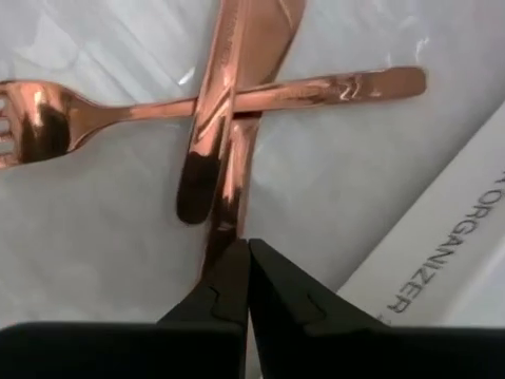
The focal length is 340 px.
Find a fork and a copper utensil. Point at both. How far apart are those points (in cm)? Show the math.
Fork: at (53, 118), depth ~ 10.6 cm
Copper utensil: at (200, 172), depth ~ 11.7 cm
Offset across the image ~ 4.9 cm
Depth offset = 11.7 - 10.6 = 1.1 cm
Total distance = sqrt(offset across the image**2 + depth offset**2) = sqrt(4.9**2 + 1.1**2) = 5.0 cm
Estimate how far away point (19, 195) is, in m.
0.11
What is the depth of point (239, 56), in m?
0.12
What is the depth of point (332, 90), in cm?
12.3
